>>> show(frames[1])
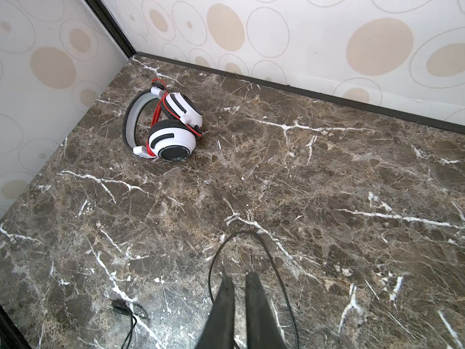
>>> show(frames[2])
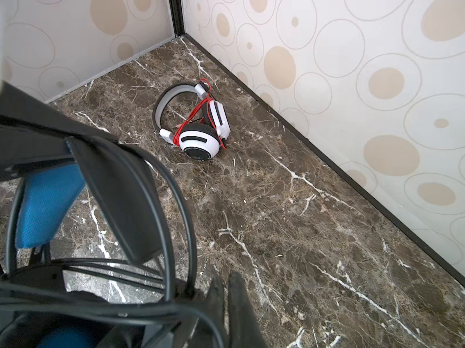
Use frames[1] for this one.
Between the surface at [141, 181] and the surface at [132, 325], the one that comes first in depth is the surface at [132, 325].
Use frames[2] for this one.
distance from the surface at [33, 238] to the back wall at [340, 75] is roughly 54.7 cm
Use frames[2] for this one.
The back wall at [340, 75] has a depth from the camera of 42.9 cm.
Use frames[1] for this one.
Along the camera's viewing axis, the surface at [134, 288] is 39.4 cm out.
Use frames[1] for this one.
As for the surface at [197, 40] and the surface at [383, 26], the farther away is the surface at [197, 40].
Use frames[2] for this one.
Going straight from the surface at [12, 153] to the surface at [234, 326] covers 14.1 cm.
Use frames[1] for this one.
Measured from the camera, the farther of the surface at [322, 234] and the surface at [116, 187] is the surface at [116, 187].
